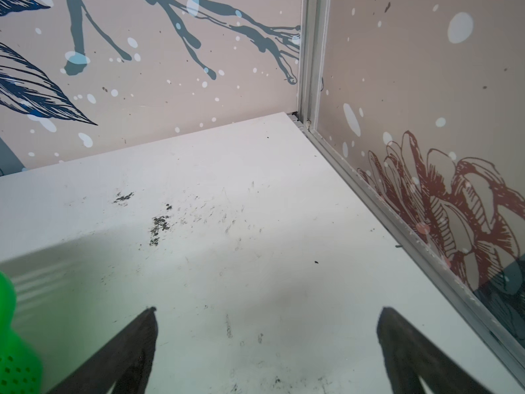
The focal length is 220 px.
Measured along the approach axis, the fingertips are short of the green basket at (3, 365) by 25 mm.
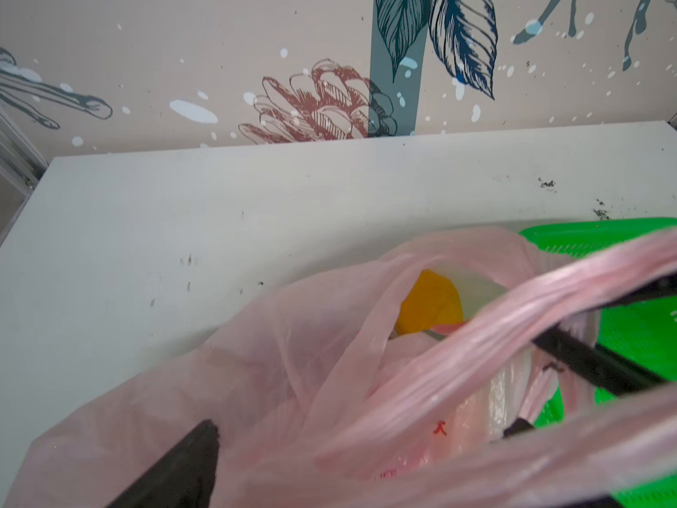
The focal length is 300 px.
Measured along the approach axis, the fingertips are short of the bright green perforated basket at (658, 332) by 213 mm.
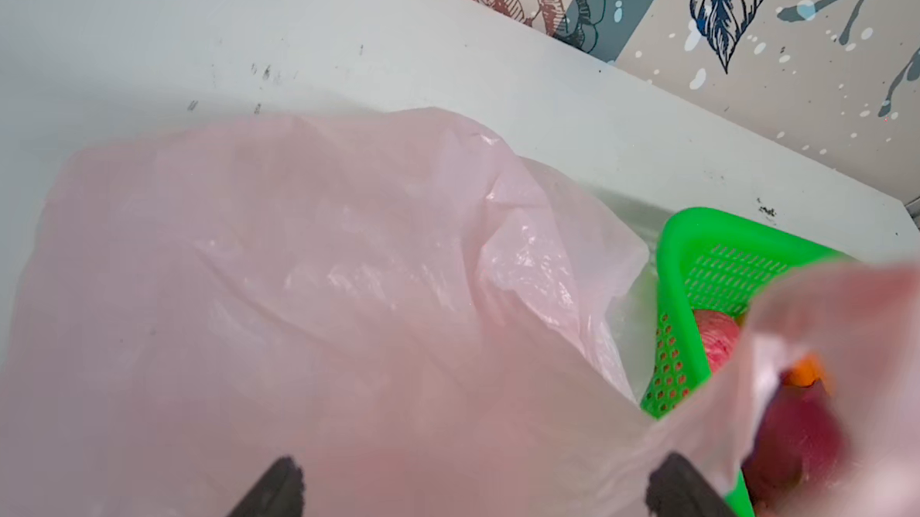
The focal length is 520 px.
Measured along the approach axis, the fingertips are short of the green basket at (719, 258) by 253 mm.
